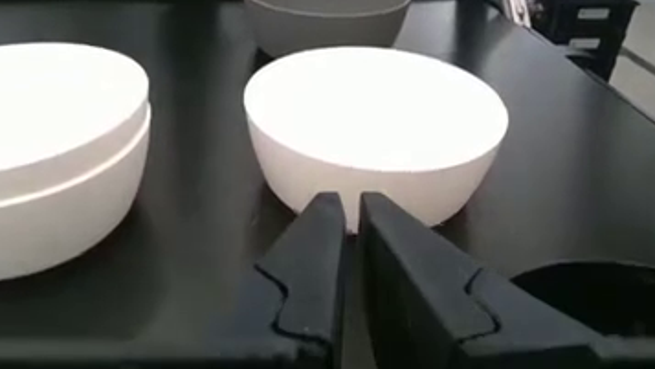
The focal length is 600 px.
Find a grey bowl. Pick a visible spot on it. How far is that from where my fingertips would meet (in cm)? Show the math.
Where the fingertips would meet: pixel (353, 223), depth ≈ 11.0 cm
Grey bowl: pixel (312, 21), depth ≈ 48.7 cm
Forward = object depth - fingertip depth = 48.7 - 11.0 = 37.7 cm
Right of the fingertips ≈ 0.2 cm
Down from the fingertips ≈ -10.0 cm
Total distance = sqrt(forward^2 + right^2 + down^2) = sqrt(37.7^2 + 0.2^2 + (-10.0)^2) = 39.0 cm
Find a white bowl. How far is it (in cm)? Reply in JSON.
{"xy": [373, 120], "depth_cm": 42.5}
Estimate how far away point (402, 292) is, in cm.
7.6
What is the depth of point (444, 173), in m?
0.30
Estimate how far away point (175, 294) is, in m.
0.29
